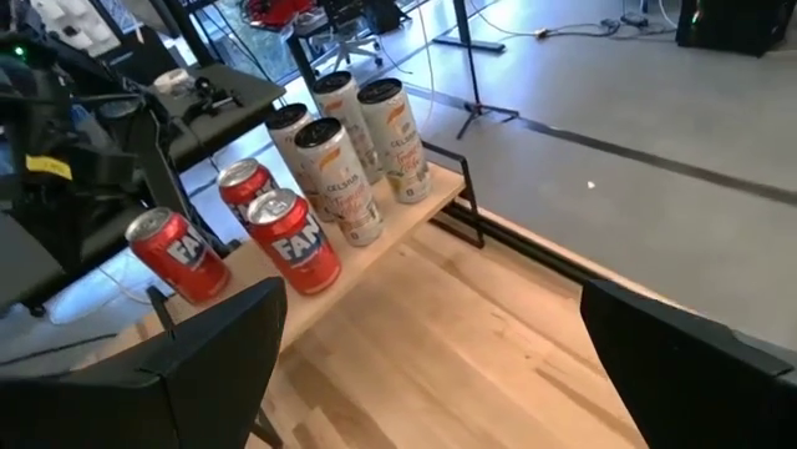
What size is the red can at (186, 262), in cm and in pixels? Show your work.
Actual span ≈ 13.1 cm
Edges: (139, 215), (217, 294)
Apparent span = √((217 − 139)² + (294 − 215)²) = 111 px
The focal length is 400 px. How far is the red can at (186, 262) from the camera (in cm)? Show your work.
Distance = focal length × actual span / apparent span = 400 × 13.1 / 111 = 47.2 cm
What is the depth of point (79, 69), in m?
0.50
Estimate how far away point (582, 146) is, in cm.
209.3
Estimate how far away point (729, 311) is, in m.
1.32
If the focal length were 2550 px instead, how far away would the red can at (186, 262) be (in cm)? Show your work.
Distance = focal length × actual span / apparent span = 2550 × 13.1 / 111 = 300.9 cm
